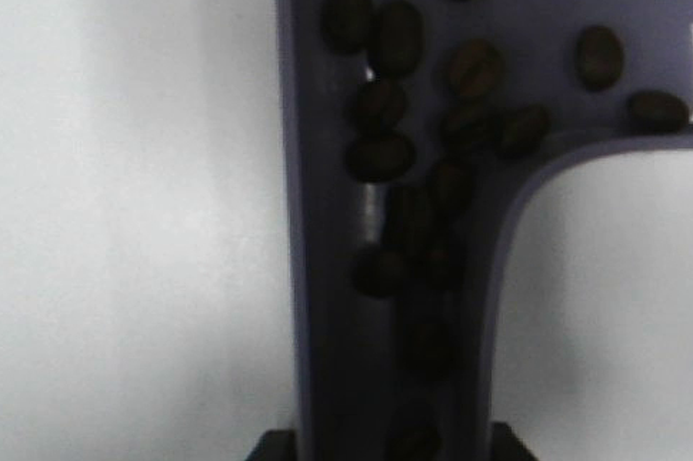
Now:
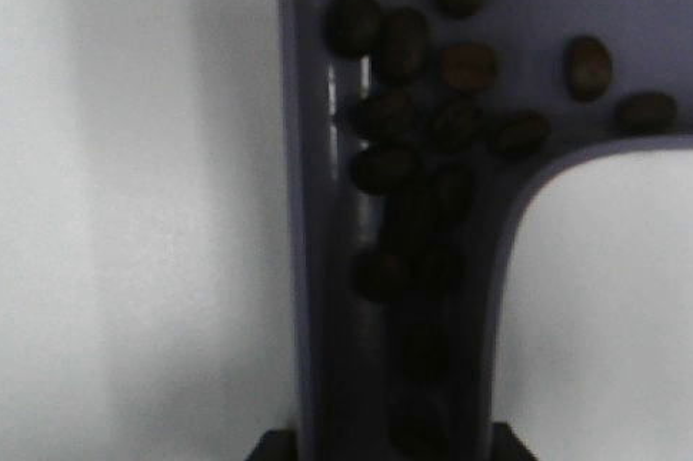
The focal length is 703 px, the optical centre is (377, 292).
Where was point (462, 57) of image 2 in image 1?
moved
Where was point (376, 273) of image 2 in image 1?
moved
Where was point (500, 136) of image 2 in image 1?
moved
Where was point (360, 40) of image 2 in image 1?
moved
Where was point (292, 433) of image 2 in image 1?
on the gripper
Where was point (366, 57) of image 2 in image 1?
moved
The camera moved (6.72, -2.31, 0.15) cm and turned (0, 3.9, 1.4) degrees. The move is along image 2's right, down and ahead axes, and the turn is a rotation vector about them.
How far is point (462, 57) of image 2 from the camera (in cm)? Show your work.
Same point in image 1: it moved, so can't triangulate
Depth by eye ~ 11.8 cm
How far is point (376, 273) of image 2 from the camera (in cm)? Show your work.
Same point in image 1: it moved, so can't triangulate
Depth by eye ~ 12.0 cm
